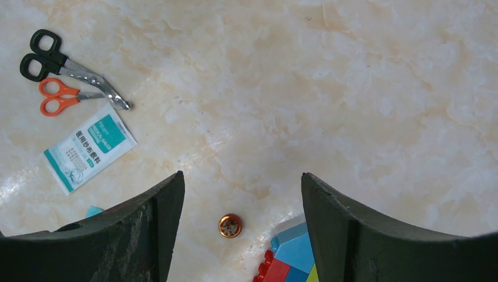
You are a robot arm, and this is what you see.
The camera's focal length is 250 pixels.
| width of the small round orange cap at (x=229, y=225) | 2.6 centimetres. |
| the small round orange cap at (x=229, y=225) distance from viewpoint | 28.1 centimetres. |
